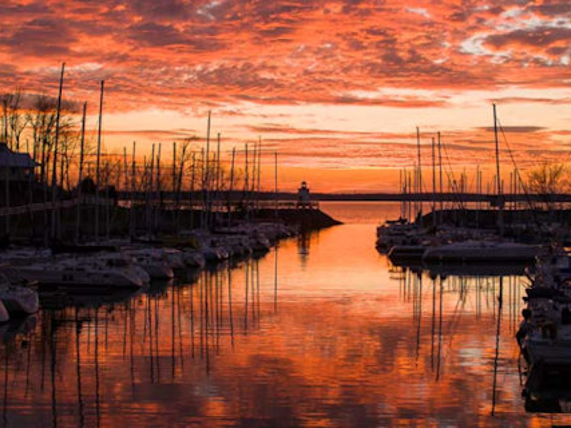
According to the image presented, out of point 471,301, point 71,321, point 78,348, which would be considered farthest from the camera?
point 471,301

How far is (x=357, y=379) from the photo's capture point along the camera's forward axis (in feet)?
78.5

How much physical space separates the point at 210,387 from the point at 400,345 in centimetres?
842

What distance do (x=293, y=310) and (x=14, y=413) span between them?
18985 mm

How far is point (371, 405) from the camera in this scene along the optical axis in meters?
20.9

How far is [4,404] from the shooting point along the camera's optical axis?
2112 centimetres

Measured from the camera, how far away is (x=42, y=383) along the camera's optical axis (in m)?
23.6

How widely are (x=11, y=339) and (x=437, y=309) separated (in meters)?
16.9

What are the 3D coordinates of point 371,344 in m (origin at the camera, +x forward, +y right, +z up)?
(29.62, 2.63, -4.00)

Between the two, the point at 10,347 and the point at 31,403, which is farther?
the point at 10,347

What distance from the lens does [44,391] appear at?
74.2 ft

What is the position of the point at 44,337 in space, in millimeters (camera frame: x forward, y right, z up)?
(30791, -7606, -3911)

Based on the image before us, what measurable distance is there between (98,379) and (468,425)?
945 cm

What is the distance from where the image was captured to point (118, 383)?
23374 mm

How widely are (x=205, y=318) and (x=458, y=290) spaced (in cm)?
1601

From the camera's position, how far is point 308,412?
66.5ft

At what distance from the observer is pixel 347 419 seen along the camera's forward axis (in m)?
19.7

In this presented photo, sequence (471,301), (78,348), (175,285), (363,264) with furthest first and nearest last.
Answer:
(363,264)
(175,285)
(471,301)
(78,348)

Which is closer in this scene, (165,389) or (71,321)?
(165,389)

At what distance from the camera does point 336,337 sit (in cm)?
3093

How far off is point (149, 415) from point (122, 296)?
23.8 meters

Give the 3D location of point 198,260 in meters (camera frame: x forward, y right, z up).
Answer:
(60.24, -5.40, -2.87)

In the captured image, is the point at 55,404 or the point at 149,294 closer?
the point at 55,404
